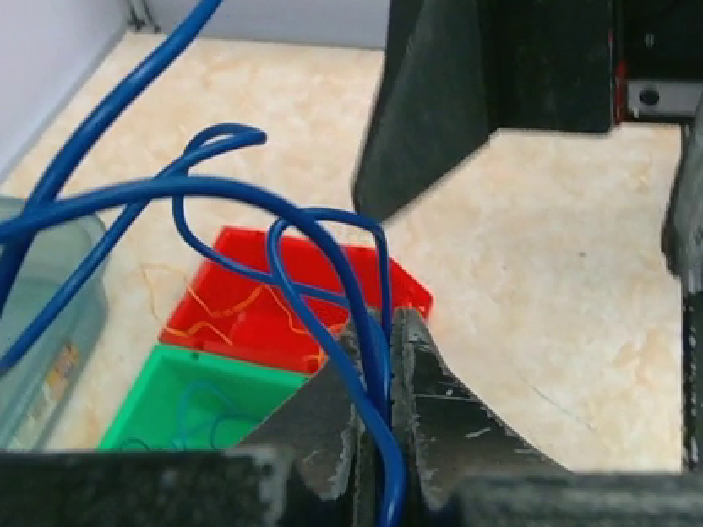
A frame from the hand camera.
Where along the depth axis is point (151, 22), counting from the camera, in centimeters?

about 102.8 cm

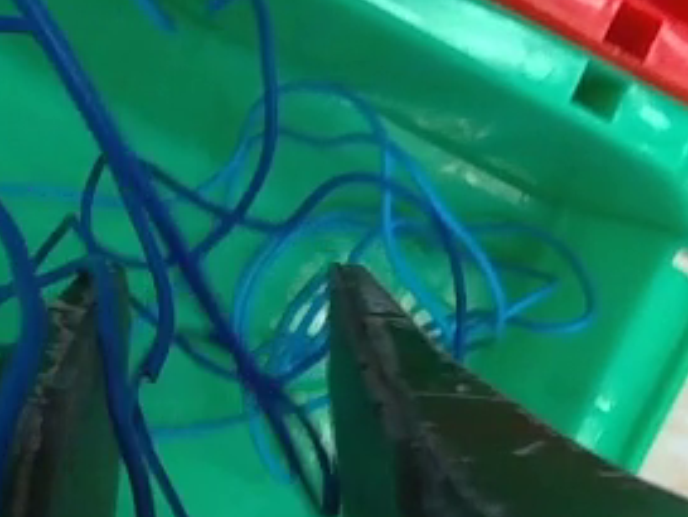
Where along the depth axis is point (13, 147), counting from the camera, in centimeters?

about 21.6 cm

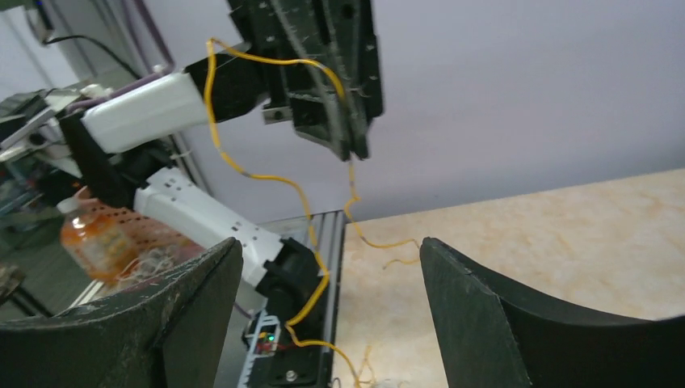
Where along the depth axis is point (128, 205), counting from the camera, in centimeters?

about 44.6 cm

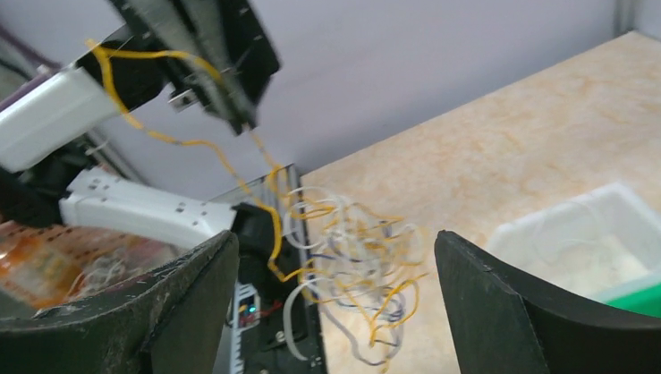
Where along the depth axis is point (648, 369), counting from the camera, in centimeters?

about 4.9 cm

